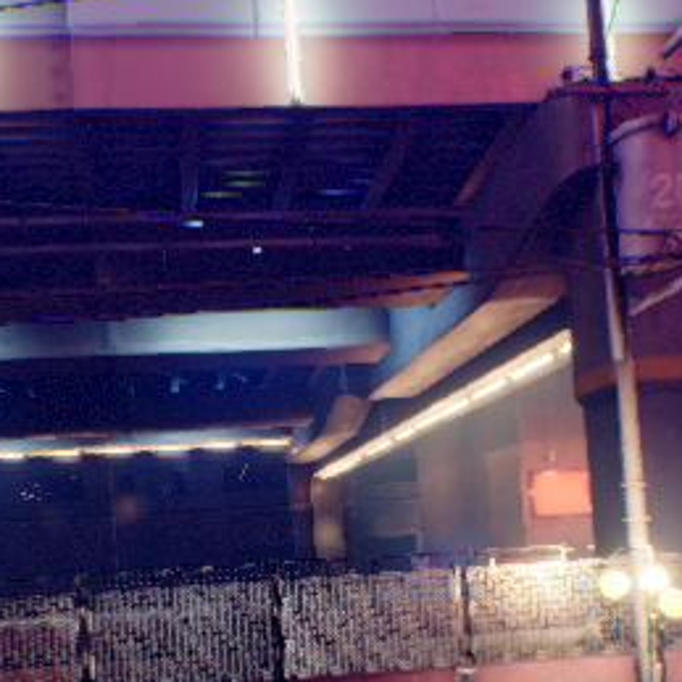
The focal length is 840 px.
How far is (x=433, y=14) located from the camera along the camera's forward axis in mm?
14726

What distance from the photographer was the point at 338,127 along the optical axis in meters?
15.3

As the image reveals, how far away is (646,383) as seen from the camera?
13.1 meters

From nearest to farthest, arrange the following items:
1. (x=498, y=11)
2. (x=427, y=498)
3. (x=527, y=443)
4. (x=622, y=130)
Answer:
(x=622, y=130) < (x=498, y=11) < (x=527, y=443) < (x=427, y=498)

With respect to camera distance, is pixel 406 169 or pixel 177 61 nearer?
pixel 177 61

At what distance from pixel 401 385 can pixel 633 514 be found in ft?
43.8

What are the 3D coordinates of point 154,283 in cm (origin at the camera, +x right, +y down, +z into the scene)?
(-361, -100, 1629)

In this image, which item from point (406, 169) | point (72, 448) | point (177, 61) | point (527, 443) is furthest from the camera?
point (72, 448)

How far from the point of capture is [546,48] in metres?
15.0

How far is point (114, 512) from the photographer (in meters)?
50.8

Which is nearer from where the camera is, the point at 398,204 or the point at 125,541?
the point at 398,204

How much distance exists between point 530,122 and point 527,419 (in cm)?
1794

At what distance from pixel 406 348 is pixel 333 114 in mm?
8194

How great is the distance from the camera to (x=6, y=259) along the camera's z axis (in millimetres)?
15818

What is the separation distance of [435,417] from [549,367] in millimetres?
5892

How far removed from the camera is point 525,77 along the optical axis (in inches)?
584

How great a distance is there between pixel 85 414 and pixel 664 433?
23.5m

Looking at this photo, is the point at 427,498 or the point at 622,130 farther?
the point at 427,498

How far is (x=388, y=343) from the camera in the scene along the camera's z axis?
22725mm

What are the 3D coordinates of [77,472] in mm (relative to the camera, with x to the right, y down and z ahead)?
(-16570, 8269, 50830)

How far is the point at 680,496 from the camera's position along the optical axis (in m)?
12.9

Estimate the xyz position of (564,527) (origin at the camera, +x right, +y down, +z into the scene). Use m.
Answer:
(7.90, 6.86, 30.53)

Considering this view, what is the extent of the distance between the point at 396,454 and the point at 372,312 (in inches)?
1327
